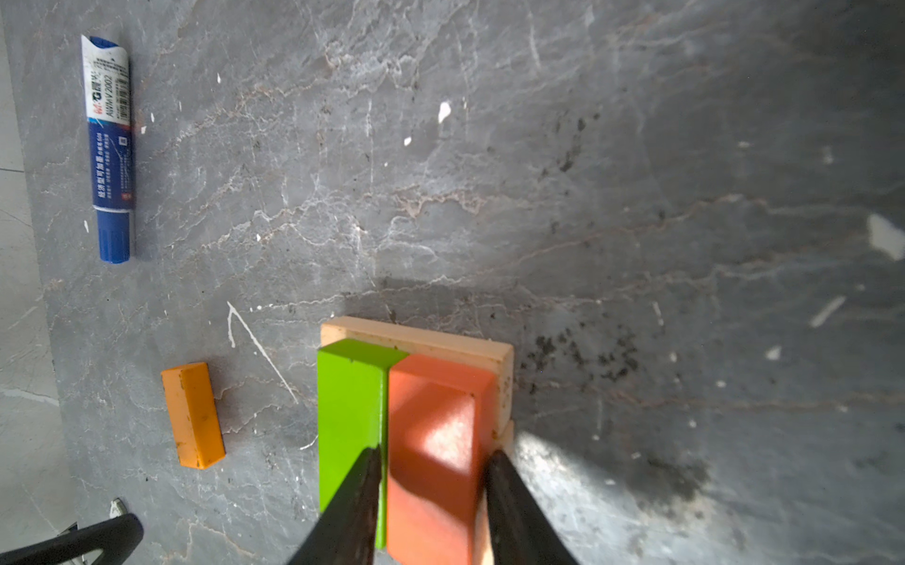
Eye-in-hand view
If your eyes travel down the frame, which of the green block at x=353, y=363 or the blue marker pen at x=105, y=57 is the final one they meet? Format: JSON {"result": "the green block"}
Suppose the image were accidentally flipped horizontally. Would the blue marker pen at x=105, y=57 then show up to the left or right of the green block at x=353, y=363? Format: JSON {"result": "right"}
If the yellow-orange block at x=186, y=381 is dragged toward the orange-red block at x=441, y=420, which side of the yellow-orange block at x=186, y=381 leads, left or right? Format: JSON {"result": "right"}
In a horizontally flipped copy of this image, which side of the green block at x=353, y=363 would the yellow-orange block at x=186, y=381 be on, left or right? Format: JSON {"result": "right"}
